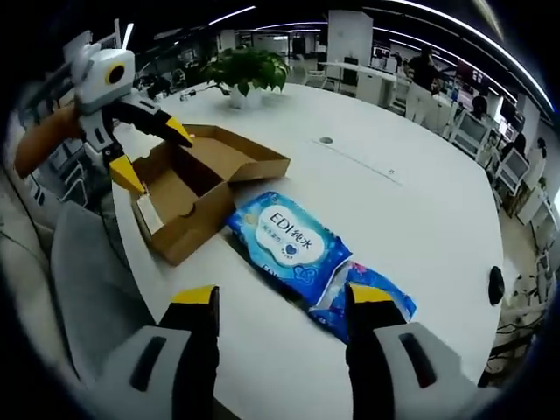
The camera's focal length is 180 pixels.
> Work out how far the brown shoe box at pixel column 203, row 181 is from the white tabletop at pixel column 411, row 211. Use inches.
17.9
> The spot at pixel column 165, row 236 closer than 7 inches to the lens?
No.
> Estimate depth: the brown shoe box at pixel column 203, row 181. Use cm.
35.3
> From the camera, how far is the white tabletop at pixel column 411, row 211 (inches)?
13.2
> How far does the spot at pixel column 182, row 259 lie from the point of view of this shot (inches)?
10.9
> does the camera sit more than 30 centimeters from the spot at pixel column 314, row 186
Yes.
